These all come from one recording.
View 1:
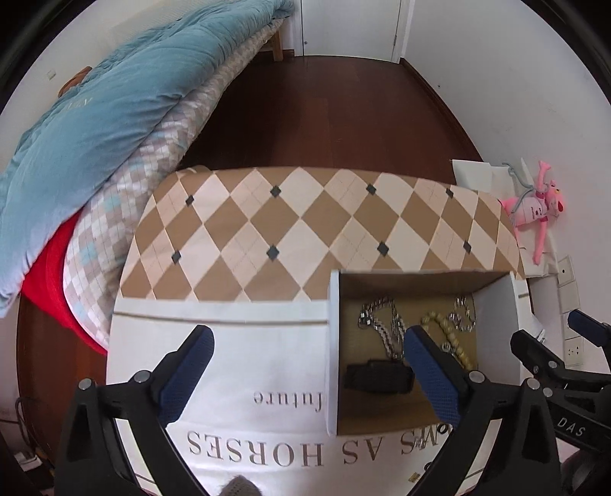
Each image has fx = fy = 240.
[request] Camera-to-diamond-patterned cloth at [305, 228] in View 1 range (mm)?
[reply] About 264 millimetres.
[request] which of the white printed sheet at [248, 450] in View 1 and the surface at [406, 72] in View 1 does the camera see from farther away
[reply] I'd go with the surface at [406, 72] in View 1.
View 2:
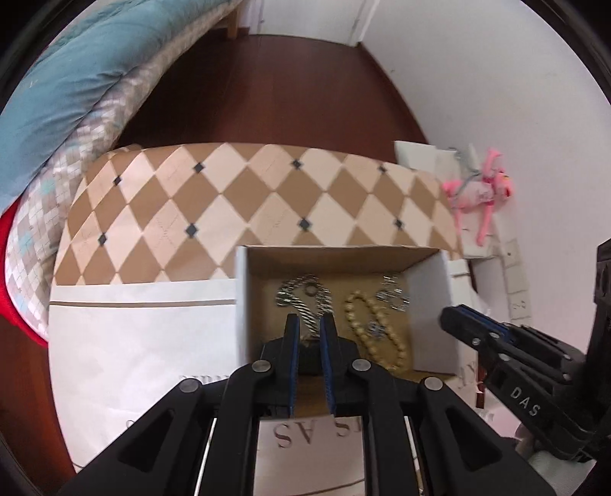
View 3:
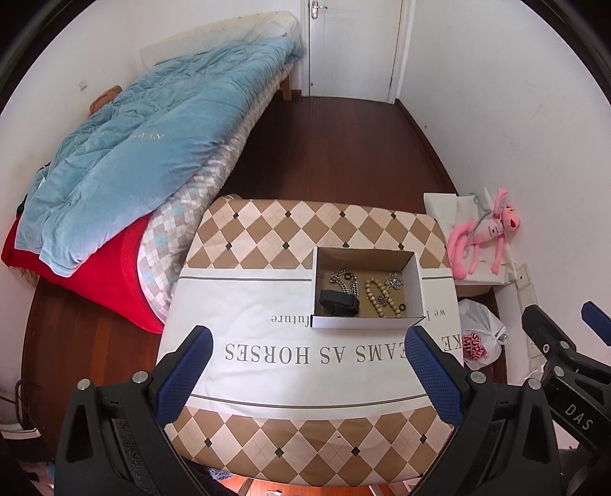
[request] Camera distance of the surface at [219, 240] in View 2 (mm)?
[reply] Roughly 227 millimetres.
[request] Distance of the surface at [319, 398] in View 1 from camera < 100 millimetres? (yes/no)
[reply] No
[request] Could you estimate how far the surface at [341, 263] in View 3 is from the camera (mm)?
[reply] Maybe 425 millimetres.
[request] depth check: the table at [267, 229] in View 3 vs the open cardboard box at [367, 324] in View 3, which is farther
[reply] The table is deeper.
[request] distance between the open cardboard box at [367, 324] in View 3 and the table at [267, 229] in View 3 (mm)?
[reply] Approximately 284 millimetres.
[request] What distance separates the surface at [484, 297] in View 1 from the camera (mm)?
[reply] Close to 201 millimetres.
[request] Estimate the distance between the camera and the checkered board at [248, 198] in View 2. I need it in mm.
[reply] It's 248 millimetres away.
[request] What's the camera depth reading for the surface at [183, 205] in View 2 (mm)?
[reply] About 230 millimetres.
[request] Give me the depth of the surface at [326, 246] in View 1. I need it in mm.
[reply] 255 millimetres or so.
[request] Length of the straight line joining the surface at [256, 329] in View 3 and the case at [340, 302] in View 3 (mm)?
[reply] It comes to 151 millimetres.
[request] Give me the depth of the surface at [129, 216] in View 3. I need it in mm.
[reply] Somewhere near 412 millimetres.
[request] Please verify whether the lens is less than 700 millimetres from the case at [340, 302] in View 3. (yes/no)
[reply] Yes
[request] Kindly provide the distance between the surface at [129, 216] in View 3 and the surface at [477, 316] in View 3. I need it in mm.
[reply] I'd say 1117 millimetres.
